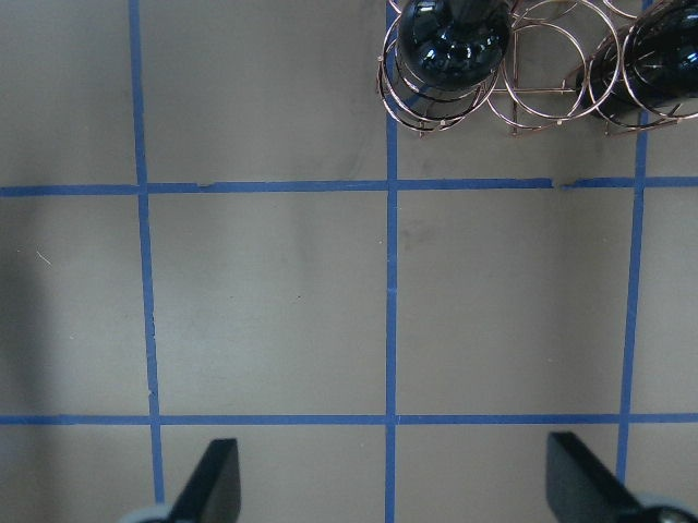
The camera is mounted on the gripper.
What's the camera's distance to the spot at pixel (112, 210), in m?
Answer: 0.496 m.
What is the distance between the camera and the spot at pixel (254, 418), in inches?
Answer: 20.5 in.
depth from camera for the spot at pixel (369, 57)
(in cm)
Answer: 47.2 cm.
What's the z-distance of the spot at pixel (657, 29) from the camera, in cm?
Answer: 32.5 cm.
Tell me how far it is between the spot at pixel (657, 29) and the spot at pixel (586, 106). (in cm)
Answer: 13.1 cm.
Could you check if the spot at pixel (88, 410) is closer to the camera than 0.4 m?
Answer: No.
